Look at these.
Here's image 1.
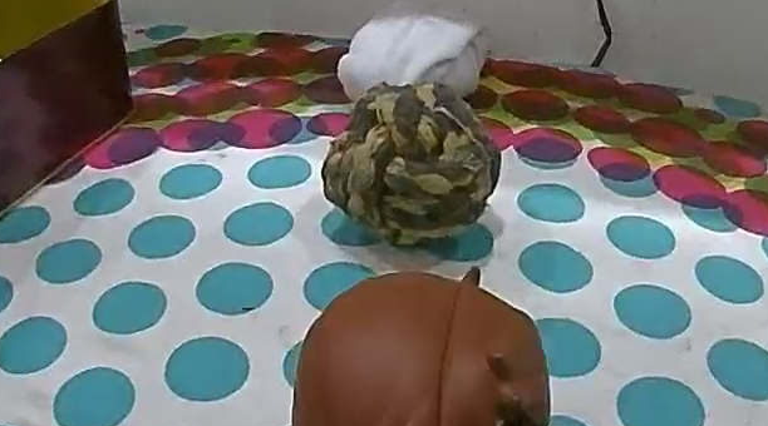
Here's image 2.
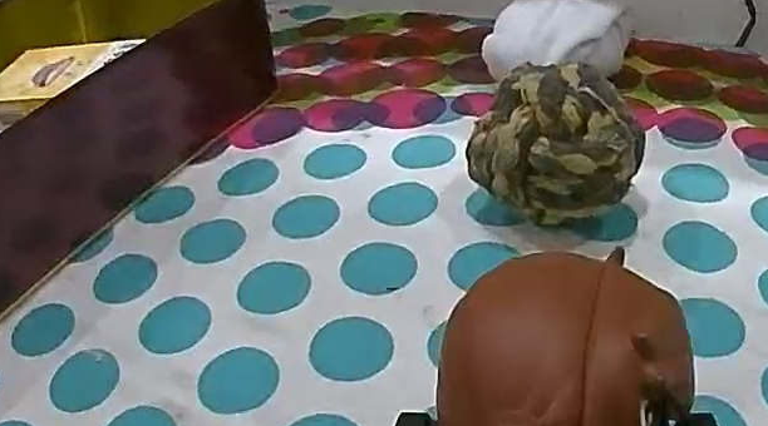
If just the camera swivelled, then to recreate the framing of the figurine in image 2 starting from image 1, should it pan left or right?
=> left
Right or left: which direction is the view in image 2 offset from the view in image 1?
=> left
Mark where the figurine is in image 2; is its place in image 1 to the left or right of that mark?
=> left
